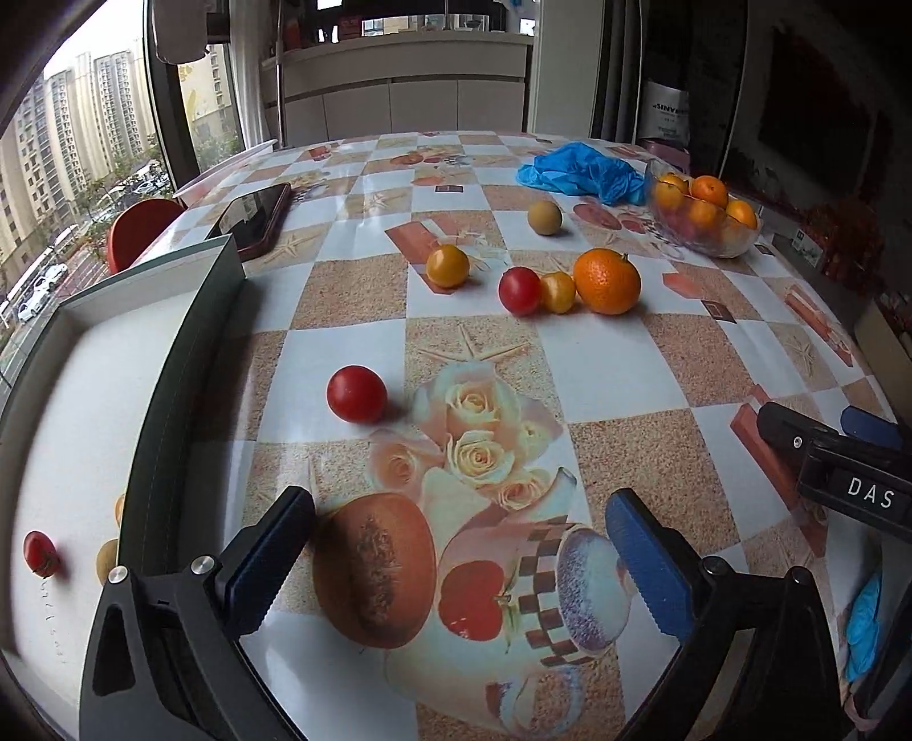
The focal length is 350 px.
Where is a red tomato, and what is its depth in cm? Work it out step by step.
Position in the image: (356, 392)
Edges: (356, 365), (356, 422)
Apparent span = 422 - 365 = 57 px
Physical span: about 2.1 cm
Distance = focal length * physical span / apparent span = 350 * 2.1 / 57 = 12.9 cm
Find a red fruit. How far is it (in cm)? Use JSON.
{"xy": [470, 611], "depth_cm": 9.3}
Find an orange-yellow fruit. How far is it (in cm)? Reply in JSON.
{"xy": [606, 279], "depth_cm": 15.6}
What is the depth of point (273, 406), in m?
0.14
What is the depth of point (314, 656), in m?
0.08
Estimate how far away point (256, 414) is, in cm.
13.5
